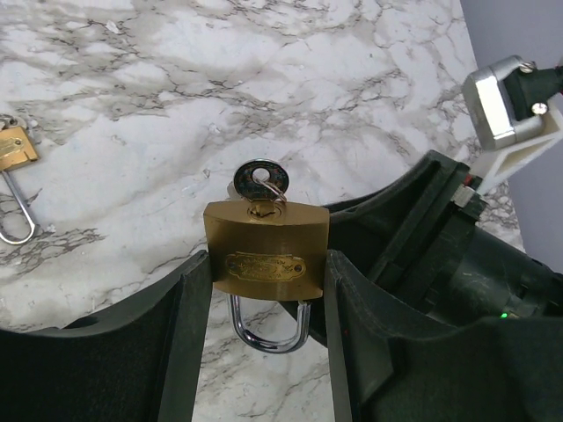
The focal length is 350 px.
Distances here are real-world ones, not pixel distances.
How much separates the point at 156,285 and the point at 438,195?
0.110 meters

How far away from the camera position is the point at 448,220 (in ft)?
0.495

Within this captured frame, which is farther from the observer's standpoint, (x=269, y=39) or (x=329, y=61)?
(x=329, y=61)

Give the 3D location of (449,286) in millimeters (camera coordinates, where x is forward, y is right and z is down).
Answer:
(165, 79, 34)

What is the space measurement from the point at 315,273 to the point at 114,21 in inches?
12.05

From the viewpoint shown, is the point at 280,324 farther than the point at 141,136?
Yes

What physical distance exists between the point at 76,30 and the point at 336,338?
1.086ft

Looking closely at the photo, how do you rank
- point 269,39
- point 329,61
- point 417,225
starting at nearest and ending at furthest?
point 417,225 < point 269,39 < point 329,61

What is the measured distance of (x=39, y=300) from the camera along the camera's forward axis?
0.831ft

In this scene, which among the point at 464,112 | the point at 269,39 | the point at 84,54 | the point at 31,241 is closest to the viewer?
the point at 31,241

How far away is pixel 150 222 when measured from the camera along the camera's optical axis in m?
0.295

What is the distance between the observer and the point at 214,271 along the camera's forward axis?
0.138 metres

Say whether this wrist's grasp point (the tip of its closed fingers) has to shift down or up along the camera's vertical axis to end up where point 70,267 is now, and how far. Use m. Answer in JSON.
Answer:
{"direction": "down", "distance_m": 0.022}

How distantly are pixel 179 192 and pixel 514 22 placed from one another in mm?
555

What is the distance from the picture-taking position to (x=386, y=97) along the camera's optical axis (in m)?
0.438

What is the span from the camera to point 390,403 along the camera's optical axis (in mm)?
61

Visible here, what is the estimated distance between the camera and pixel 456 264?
16.3 cm

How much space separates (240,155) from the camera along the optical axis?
13.38 inches

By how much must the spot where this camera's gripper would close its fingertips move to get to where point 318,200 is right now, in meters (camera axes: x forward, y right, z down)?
(0.223, 0.044, -0.034)

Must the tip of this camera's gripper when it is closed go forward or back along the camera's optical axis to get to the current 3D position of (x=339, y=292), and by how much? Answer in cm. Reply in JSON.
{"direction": "back", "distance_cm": 5.0}

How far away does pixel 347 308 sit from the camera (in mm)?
89

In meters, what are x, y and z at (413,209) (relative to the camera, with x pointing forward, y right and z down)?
(0.142, 0.053, -0.002)

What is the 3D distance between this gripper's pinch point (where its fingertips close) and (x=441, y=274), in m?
0.082

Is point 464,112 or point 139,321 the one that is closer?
point 139,321

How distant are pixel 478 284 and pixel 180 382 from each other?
0.140m

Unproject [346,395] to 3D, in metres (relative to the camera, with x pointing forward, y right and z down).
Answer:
(0.089, 0.016, 0.047)

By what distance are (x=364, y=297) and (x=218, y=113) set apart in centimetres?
28.5
